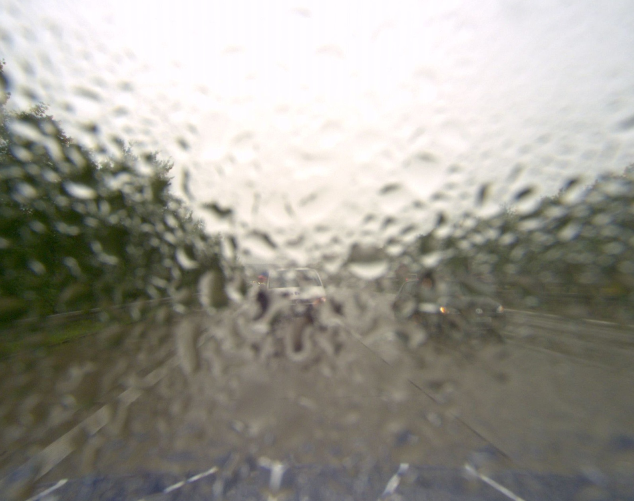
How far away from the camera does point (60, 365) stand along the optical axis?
6860 mm

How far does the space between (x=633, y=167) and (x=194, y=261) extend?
174 ft

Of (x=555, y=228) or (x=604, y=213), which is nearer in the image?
(x=604, y=213)

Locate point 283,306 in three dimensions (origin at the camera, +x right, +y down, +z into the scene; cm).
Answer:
(-103, 161, 1017)

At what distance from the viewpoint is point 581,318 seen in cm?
1337

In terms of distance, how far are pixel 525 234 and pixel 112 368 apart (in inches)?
2401

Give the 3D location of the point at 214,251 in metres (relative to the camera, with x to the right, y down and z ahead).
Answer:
(-14.83, 0.28, 50.21)

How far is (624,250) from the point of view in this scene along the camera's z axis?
136 ft

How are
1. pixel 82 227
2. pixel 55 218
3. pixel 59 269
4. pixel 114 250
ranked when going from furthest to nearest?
1. pixel 114 250
2. pixel 82 227
3. pixel 59 269
4. pixel 55 218

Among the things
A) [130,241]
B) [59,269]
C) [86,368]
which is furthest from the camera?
[130,241]

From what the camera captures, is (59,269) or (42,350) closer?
(42,350)

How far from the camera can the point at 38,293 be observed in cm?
1349

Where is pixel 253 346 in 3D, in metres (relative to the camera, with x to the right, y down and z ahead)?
(-1.62, 2.39, 8.69)

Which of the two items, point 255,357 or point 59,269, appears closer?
point 255,357

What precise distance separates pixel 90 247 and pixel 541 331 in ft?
64.6

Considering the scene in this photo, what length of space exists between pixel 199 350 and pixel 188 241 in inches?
1206

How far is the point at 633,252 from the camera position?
39190 millimetres

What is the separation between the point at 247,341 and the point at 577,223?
56.1 m

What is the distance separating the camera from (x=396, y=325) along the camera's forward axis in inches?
486

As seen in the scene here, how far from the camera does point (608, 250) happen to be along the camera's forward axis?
1663 inches

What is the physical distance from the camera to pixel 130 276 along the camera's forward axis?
2251 centimetres

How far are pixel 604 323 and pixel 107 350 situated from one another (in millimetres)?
14731

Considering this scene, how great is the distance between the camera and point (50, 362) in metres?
7.18
